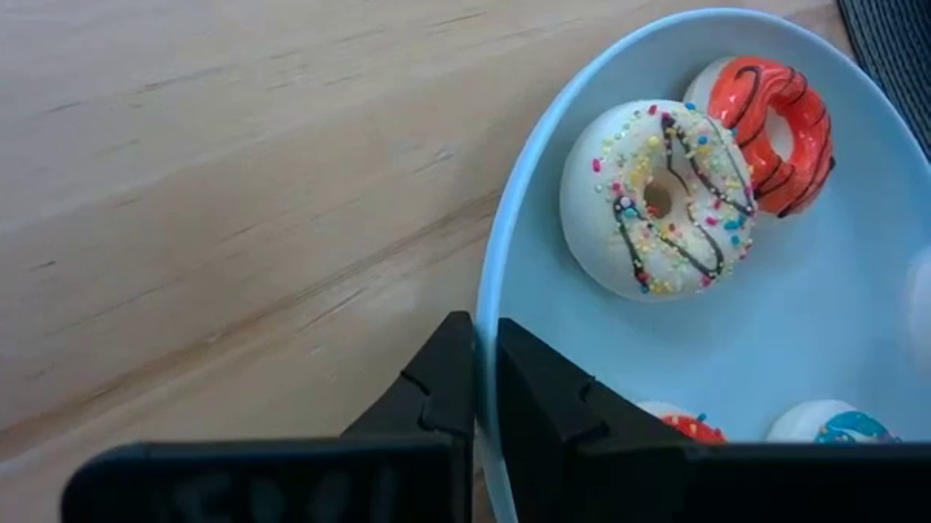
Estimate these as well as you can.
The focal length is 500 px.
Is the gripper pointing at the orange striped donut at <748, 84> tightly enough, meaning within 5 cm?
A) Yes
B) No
B
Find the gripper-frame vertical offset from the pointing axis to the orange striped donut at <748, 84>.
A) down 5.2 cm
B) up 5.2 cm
B
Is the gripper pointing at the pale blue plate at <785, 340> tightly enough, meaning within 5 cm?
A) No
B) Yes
A
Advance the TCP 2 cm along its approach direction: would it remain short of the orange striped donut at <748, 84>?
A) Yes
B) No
A
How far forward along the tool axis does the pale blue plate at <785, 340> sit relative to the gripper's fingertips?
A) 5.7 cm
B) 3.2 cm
B
